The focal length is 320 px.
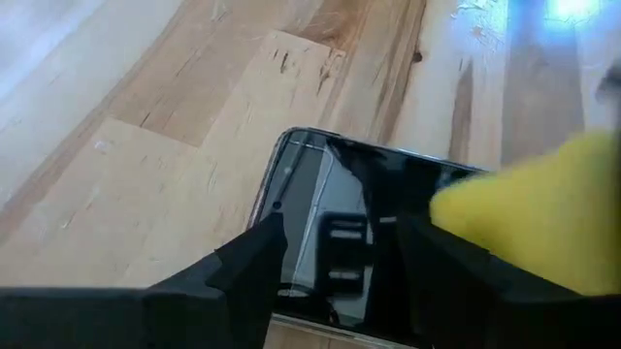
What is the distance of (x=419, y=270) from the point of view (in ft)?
0.287

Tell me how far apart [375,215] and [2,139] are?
136 mm

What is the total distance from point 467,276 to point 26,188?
13.6 centimetres

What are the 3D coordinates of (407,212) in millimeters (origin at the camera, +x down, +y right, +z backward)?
(12, 34, -113)

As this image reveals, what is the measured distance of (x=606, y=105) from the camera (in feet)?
0.467

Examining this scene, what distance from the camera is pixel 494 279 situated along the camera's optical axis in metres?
0.063

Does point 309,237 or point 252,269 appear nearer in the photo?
point 252,269

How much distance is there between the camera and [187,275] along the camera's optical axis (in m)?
0.065

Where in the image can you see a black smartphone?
(320, 189)

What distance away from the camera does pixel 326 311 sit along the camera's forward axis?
98 millimetres

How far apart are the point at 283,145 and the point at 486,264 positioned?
7.8 cm

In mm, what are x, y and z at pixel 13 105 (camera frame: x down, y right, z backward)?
(-28, -113, -117)

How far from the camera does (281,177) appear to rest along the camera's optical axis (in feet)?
0.378

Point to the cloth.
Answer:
(543, 213)

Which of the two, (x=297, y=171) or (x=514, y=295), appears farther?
(x=297, y=171)

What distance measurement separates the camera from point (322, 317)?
0.319ft

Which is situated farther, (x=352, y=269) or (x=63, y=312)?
(x=352, y=269)

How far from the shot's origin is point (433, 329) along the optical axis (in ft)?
0.266
